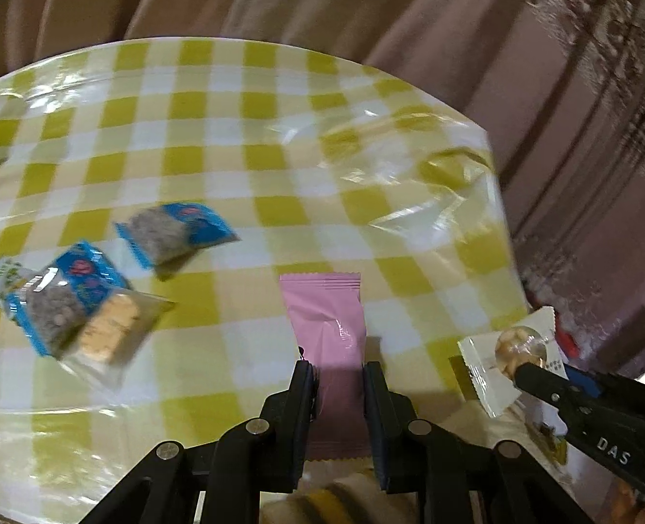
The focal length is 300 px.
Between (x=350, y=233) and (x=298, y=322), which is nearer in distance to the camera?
(x=298, y=322)

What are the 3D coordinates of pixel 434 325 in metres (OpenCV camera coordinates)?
(0.110, 0.061, 0.275)

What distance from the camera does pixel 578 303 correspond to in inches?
45.60

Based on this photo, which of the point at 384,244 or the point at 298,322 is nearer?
the point at 298,322

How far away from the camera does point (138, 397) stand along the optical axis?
0.155m

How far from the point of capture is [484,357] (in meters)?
0.181

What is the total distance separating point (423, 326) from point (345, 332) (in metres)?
0.177

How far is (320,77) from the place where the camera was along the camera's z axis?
444mm

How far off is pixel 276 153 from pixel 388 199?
0.166 m

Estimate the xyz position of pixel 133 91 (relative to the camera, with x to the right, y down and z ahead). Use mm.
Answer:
(-285, -266, 332)

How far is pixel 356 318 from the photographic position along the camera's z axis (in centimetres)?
12.5

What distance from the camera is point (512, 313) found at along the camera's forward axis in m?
0.304

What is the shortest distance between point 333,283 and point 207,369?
115 mm

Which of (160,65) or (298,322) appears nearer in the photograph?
(298,322)

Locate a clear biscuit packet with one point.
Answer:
(115, 329)

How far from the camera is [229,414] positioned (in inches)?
6.65

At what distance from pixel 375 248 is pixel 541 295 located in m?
1.590

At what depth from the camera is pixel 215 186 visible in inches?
13.01

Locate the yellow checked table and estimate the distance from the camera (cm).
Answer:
(268, 117), 41.3 cm

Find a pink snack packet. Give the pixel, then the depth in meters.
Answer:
[329,326], 0.124 meters
